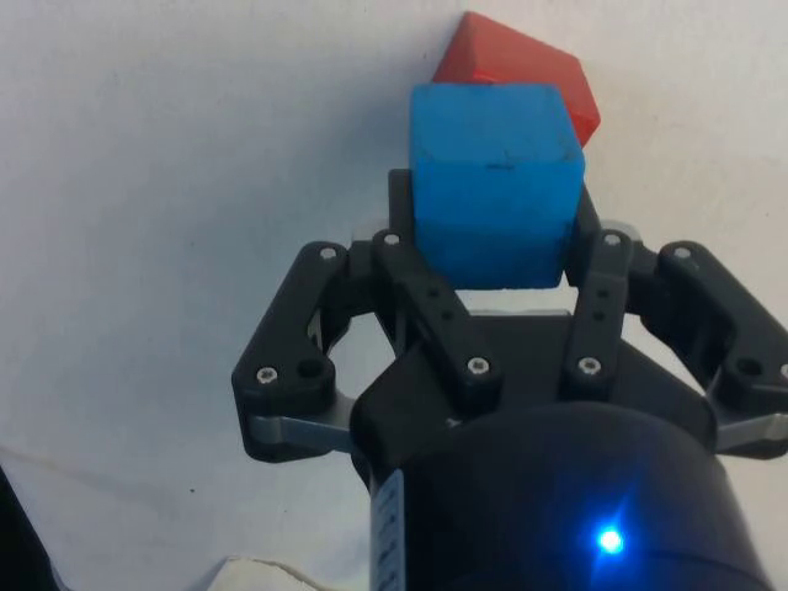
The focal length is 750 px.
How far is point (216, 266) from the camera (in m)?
0.373
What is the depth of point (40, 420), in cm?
45.7
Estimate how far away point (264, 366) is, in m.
0.153
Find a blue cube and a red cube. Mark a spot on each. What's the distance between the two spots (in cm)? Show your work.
Blue cube: pixel (498, 171), depth ≈ 18.9 cm
Red cube: pixel (528, 69), depth ≈ 26.8 cm
Gap in the image plane ≈ 5.5 cm
Depth gap = 26.8 - 18.9 = 7.9 cm
Total distance = sqrt(gap in the image plane^2 + depth gap^2) = sqrt(5.5^2 + 7.9^2) = 9.6 cm
